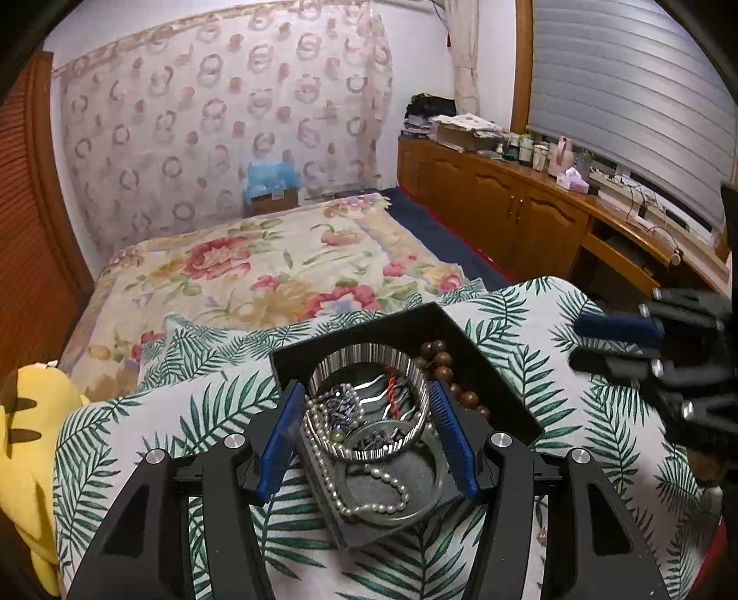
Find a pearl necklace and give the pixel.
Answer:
(369,508)

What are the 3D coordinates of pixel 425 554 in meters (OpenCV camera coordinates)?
(0.035, 0.148, 0.126)

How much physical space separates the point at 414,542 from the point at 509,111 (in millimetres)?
2103

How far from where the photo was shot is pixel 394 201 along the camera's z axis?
126.3cm

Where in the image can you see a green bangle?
(392,519)

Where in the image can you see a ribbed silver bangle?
(369, 365)

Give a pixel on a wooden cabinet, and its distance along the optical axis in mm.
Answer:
(508, 203), 1249 mm

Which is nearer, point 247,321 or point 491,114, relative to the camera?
point 247,321

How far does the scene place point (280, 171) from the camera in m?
1.638

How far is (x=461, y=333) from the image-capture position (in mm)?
190

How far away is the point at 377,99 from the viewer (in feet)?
5.154

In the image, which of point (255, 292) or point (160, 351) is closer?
point (160, 351)

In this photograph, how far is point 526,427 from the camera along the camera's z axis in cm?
14.2

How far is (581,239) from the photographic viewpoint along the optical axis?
936mm

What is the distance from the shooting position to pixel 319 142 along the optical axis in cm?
165.4

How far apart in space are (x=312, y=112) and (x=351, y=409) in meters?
1.945

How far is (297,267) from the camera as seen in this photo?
85.9 cm

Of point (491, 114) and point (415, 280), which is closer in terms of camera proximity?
point (415, 280)

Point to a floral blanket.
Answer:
[277,263]

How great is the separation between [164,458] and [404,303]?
659 mm

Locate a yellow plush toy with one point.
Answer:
(28, 439)

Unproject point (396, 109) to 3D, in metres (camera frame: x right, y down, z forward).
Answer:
(0.204, -1.522, 1.705)

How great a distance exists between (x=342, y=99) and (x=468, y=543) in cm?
209.8
